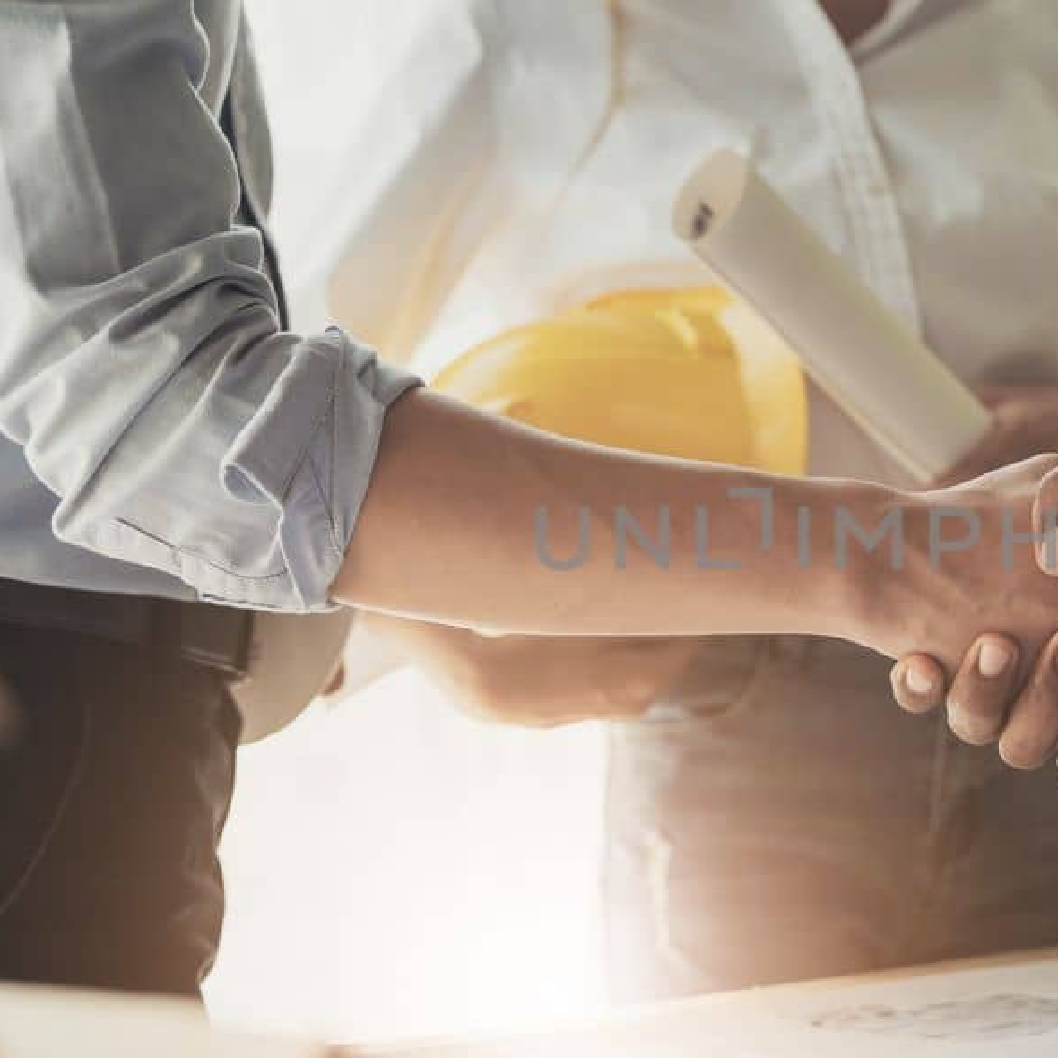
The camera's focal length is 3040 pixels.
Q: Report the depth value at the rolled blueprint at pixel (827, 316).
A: 158.3 centimeters
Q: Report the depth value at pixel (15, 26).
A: 115.9 centimeters
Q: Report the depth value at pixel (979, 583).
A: 143.3 centimeters
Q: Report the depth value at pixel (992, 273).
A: 187.9 centimeters
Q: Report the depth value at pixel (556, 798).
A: 234.6 centimeters
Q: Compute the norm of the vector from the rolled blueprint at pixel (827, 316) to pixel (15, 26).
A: 52.2 centimeters
